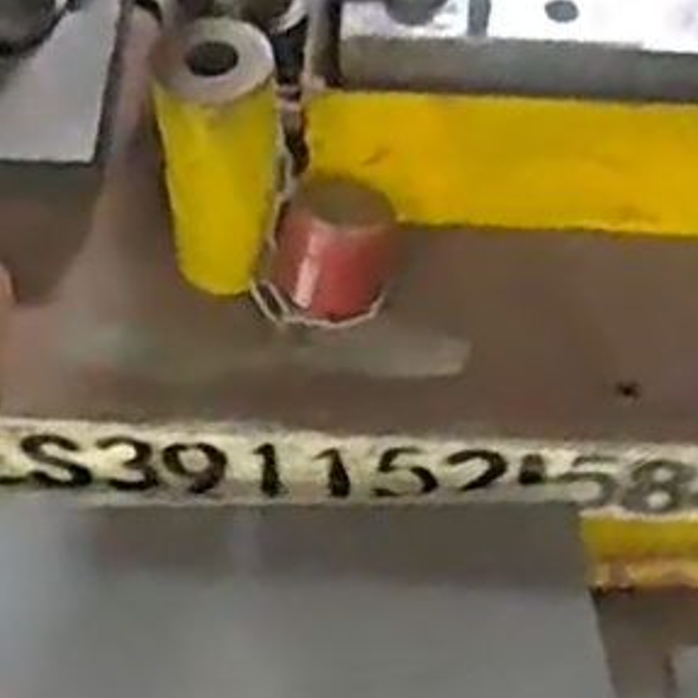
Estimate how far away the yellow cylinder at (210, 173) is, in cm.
53.9
